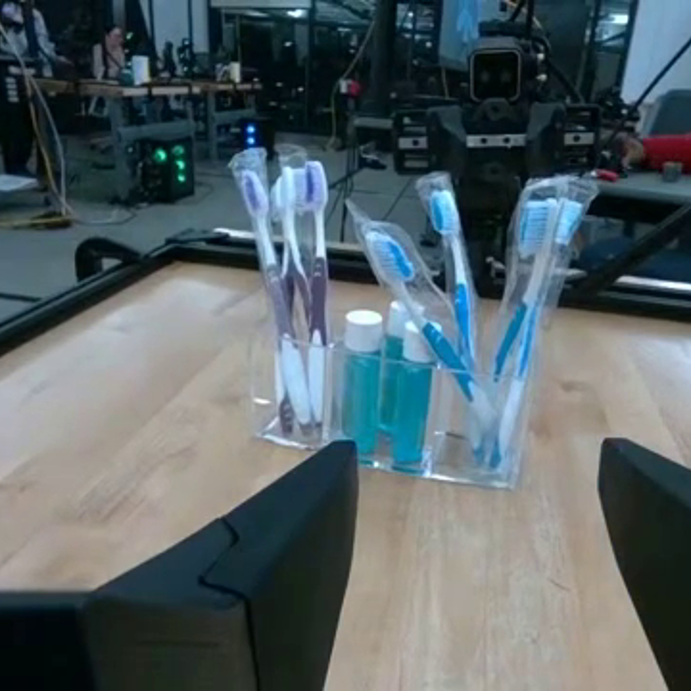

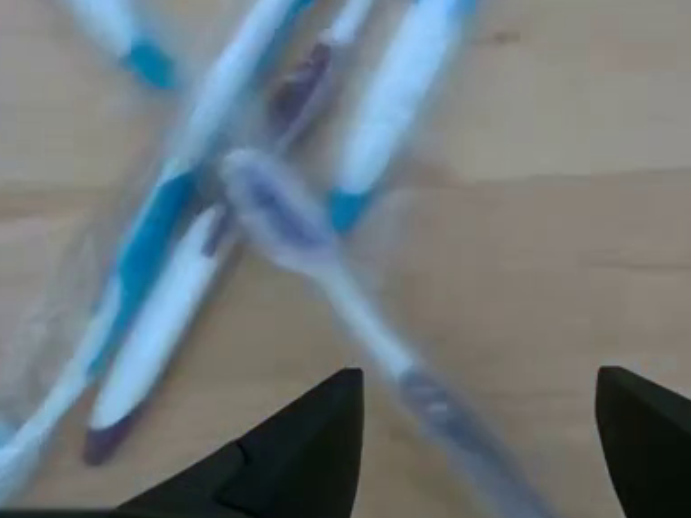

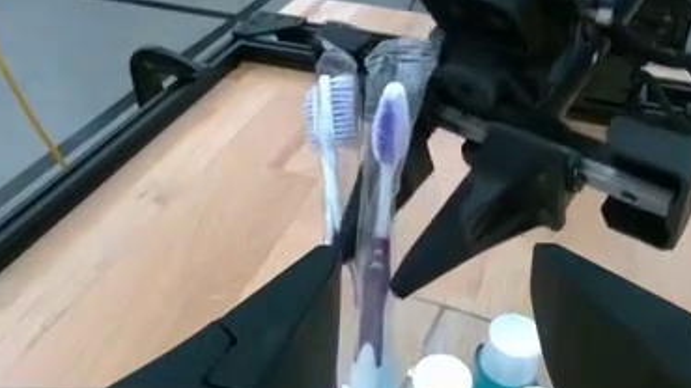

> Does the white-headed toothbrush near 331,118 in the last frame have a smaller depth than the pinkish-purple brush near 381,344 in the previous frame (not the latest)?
no
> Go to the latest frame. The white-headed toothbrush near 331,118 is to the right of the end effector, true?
no
